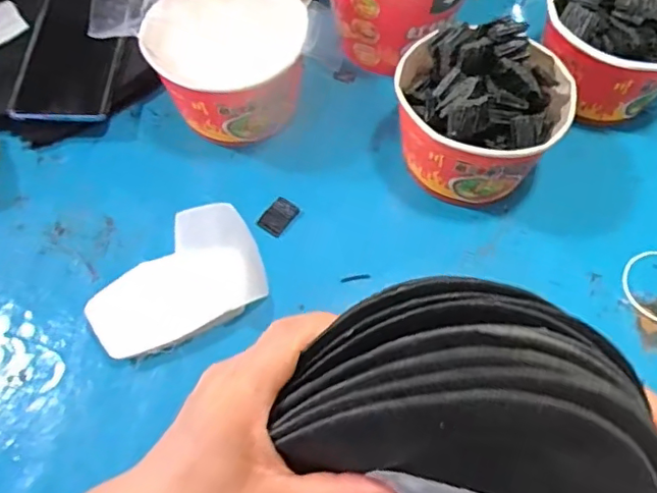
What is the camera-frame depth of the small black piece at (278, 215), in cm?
43.0
